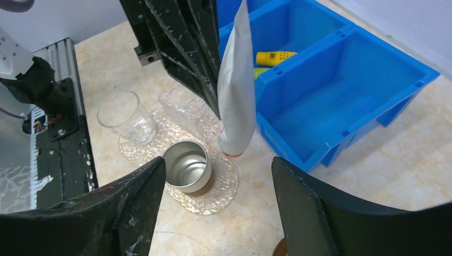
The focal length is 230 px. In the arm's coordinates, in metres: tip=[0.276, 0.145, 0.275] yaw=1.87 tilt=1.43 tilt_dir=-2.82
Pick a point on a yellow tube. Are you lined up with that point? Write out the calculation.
Yellow tube: at (268, 58)
Going straight down, the gripper lands at: (245, 228)
Gap right in the picture ≈ 0.069 m
Gap up in the picture ≈ 0.342 m
Picture right, in the arm's axes = (cos(yaw), sin(yaw)) = (cos(1.87), sin(1.87)) = (-0.295, 0.956)
Picture up, in the arm's axes = (-sin(yaw), cos(yaw)) = (-0.956, -0.295)
Move = gap right * picture right + gap up * picture up = 0.069 * (-0.295, 0.956) + 0.342 * (-0.956, -0.295) = (-0.347, -0.035) m
New position = tip + move = (0.276, 0.145) + (-0.347, -0.035) = (-0.071, 0.110) m
Length of the move = sqrt((-0.347)^2 + (-0.035)^2) = 0.349 m
Lined up (within 0.02 m)? 0.349 >= 0.02, so no
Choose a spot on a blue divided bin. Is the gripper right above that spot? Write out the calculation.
Blue divided bin: at (341, 89)
Going straight down, the gripper lands at: (245, 228)
Gap right in the picture ≈ 0.208 m
Gap up in the picture ≈ 0.257 m
Picture right, in the arm's axes = (cos(yaw), sin(yaw)) = (cos(1.87), sin(1.87)) = (-0.295, 0.956)
Picture up, in the arm's axes = (-sin(yaw), cos(yaw)) = (-0.956, -0.295)
Move = gap right * picture right + gap up * picture up = 0.208 * (-0.295, 0.956) + 0.257 * (-0.956, -0.295) = (-0.307, 0.123) m
New position = tip + move = (0.276, 0.145) + (-0.307, 0.123) = (-0.031, 0.268) m
Length of the move = sqrt((-0.307)^2 + 0.123^2) = 0.331 m
Lined up (within 0.02 m)? 0.331 >= 0.02, so no
